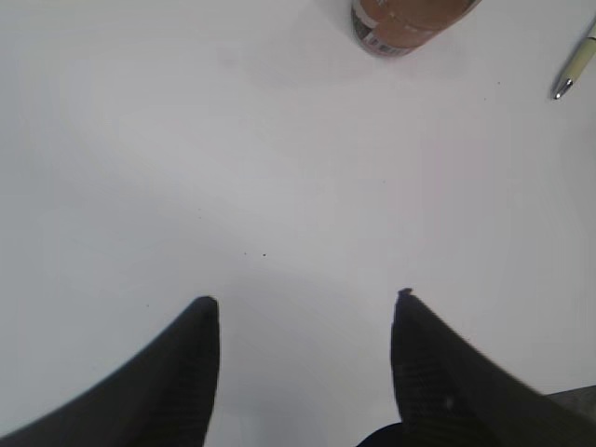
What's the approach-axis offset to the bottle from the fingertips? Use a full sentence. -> Projected onto the approach axis, the distance from the fingertips to the bottle comes to 7.4 in.
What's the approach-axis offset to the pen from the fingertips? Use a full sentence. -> Projected onto the approach axis, the distance from the fingertips to the pen comes to 10.5 in.
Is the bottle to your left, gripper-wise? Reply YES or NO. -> NO
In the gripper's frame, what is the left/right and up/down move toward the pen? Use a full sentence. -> Depth aside, aligning with the pen needs a move of 8.4 in right and 2.4 in up.
